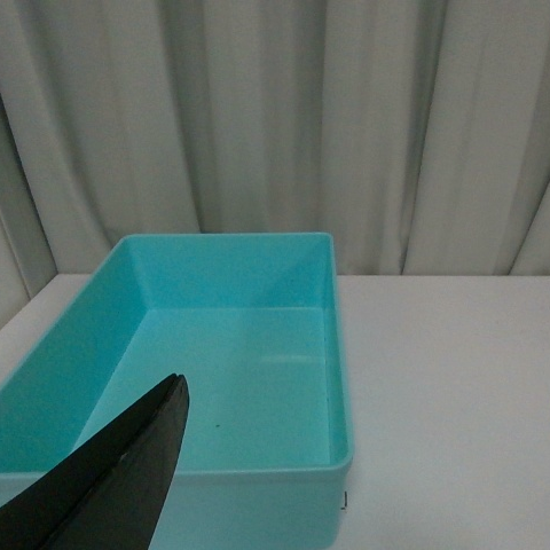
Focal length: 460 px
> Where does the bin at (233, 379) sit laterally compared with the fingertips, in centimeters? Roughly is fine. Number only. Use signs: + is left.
10
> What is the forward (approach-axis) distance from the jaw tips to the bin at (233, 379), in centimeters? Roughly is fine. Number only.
27
